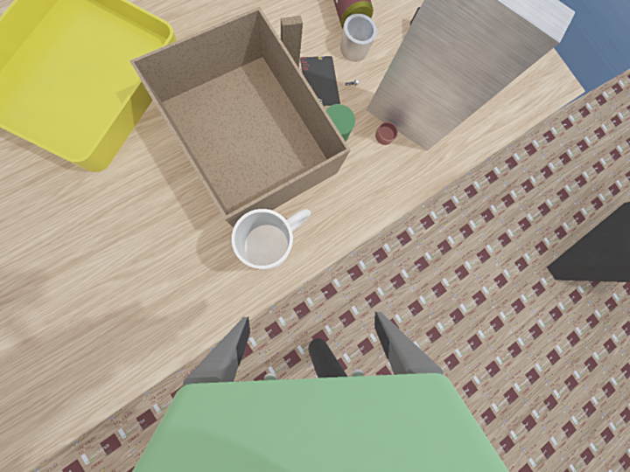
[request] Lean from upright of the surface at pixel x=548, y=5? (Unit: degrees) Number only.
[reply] 90
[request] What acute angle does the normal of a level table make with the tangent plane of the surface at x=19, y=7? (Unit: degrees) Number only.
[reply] 1
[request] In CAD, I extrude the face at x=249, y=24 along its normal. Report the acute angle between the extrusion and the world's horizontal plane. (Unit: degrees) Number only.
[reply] 0
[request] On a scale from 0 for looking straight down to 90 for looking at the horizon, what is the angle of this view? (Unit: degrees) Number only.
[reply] 10
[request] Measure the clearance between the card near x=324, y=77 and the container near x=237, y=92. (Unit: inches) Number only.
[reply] 0.7
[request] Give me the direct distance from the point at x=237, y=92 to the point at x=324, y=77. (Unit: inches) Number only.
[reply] 5.5
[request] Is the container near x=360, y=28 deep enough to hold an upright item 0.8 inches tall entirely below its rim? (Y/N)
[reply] Y
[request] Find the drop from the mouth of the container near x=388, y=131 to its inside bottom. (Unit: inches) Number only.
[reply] 0.4
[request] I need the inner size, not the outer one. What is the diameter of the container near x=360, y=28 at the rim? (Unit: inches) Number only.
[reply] 1.6
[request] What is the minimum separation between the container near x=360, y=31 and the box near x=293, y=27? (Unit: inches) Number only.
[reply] 2.9
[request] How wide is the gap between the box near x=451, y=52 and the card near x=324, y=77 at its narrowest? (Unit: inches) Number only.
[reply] 1.7
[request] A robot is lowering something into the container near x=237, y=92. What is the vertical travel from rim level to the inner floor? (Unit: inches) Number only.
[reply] 3.1
